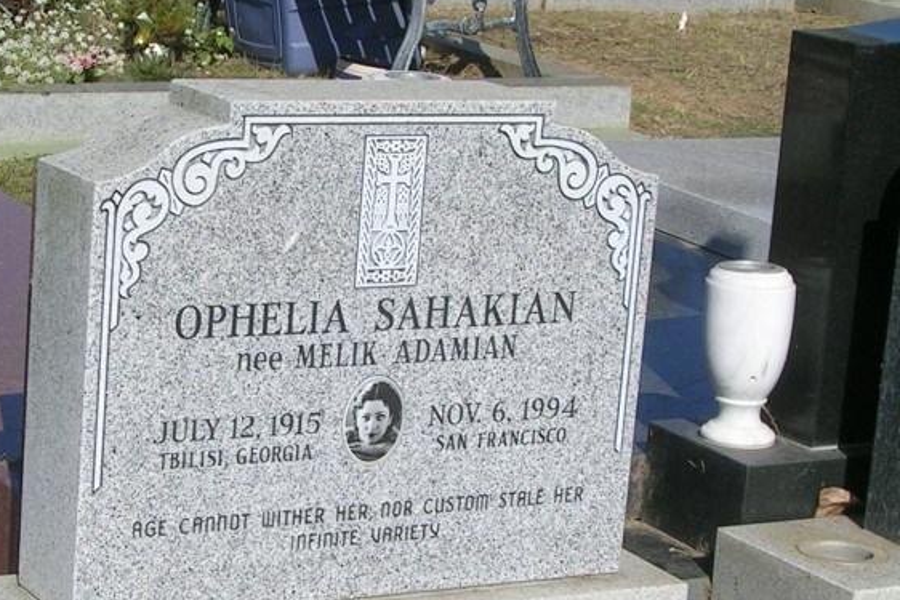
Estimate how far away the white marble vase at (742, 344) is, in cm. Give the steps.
Opposite edges: (752, 260), (745, 451)
Real size ≈ 28.3 cm
Size in pixels = √((752 - 745)² + (451 - 260)²) = 191 px
Focal length ≈ 2810 px
Distance from the camera = focal length × real size / size in pixels = 2810 × 28.3 / 191 = 416.4 cm
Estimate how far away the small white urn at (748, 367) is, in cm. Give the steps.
Opposite edges: (751, 260), (742, 451)
Real size ≈ 28.3 cm
Size in pixels = √((751 - 742)² + (451 - 260)²) = 191 px
Distance from the camera = focal length × real size / size in pixels = 2810 × 28.3 / 191 = 416.4 cm
